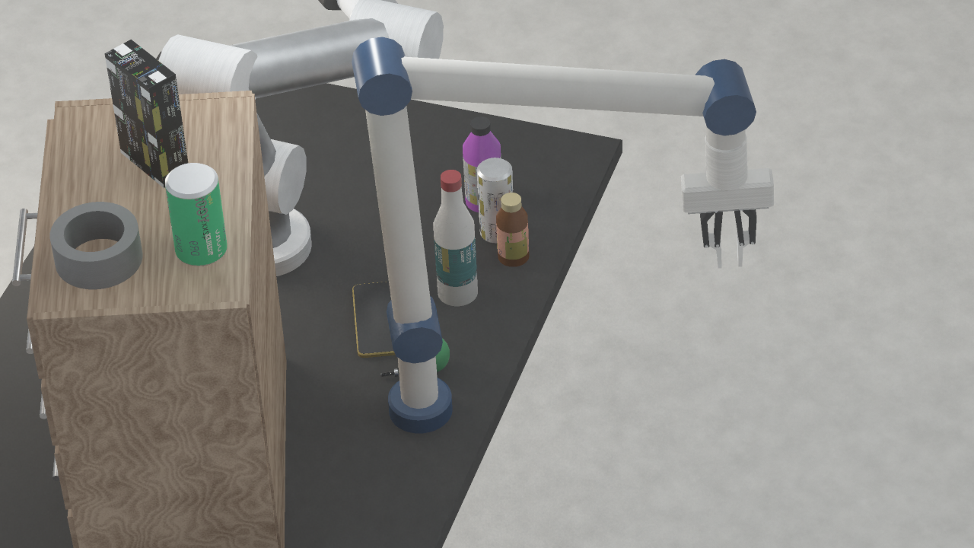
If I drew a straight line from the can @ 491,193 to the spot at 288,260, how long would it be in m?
Roughly 0.32m
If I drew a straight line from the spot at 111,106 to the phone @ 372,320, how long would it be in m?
Roughly 0.60m
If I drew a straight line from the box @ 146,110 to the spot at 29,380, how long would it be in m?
Roughly 0.70m
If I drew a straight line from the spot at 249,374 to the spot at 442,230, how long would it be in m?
Roughly 0.62m
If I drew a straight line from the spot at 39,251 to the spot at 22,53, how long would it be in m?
Roughly 2.38m
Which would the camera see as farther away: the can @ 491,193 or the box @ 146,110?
The can
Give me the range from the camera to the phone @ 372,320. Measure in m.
Roughly 4.29m
